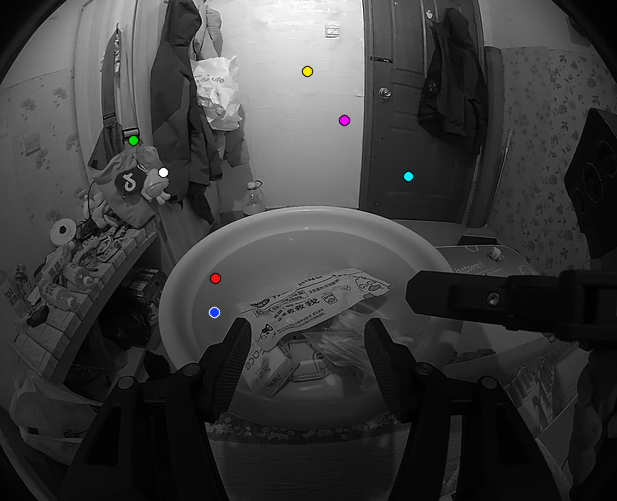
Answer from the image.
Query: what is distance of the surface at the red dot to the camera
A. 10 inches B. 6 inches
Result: A.
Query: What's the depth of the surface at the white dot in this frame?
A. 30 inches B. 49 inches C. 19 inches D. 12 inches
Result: A.
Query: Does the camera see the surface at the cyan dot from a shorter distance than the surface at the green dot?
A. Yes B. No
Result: B.
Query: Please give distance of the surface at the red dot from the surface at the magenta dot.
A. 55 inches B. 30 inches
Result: A.
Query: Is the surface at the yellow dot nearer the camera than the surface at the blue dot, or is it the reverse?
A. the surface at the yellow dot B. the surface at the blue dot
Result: B.
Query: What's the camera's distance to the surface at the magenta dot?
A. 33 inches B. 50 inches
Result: B.
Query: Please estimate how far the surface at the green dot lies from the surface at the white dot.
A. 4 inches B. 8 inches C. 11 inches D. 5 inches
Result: B.
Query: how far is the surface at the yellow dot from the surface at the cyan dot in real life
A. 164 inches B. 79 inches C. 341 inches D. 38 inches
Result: D.
